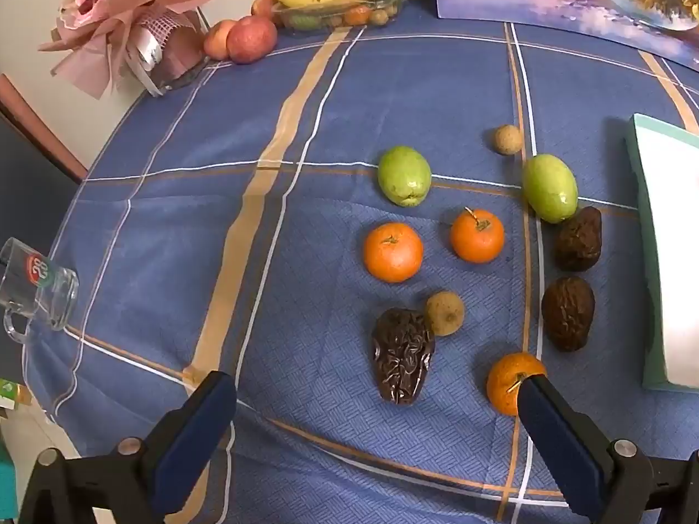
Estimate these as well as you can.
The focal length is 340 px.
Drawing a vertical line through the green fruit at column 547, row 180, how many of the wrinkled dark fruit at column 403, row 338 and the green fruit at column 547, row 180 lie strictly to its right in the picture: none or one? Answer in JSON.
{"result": "none"}
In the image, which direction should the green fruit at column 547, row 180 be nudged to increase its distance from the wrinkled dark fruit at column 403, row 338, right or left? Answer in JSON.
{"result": "right"}
